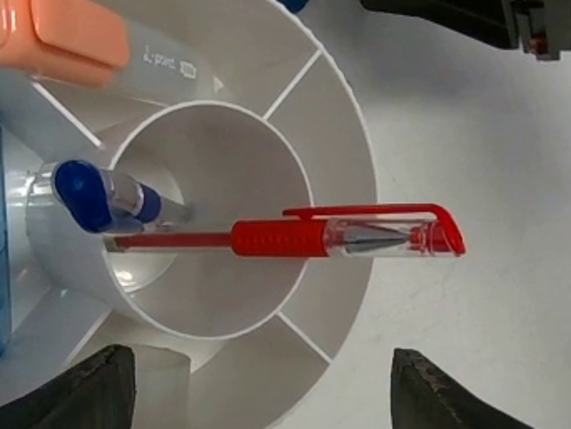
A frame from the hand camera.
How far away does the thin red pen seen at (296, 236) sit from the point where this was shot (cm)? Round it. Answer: 17 centimetres.
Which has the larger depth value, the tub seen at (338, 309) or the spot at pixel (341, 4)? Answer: The spot at pixel (341, 4).
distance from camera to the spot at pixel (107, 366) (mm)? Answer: 126 millimetres.
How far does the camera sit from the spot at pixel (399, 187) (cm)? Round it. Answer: 36 centimetres.
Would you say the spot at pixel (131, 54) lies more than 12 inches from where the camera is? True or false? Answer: False.
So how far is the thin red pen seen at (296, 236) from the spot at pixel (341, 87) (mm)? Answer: 72 millimetres.
